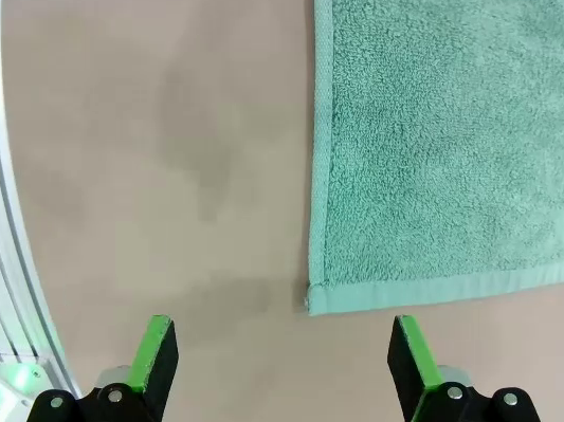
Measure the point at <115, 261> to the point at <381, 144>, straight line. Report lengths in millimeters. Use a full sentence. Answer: The distance separating the point at <115, 261> and the point at <381, 144> is roughly 144 millimeters.
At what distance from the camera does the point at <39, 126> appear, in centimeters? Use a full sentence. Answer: From the viewpoint of this photo, the point at <39, 126> is 15.3 centimeters away.
